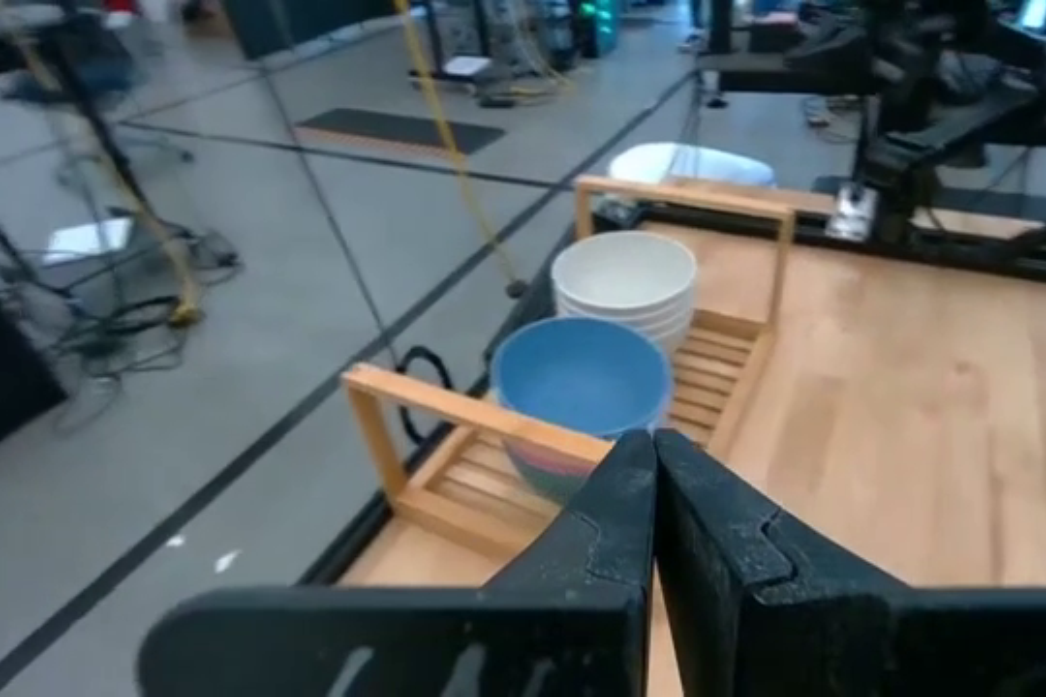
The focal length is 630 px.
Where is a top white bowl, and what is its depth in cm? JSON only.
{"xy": [620, 272], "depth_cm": 70.2}
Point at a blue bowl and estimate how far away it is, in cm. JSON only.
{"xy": [582, 370], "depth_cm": 56.9}
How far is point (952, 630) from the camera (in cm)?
3.4
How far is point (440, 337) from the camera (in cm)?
220.0
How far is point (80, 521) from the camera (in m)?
1.63
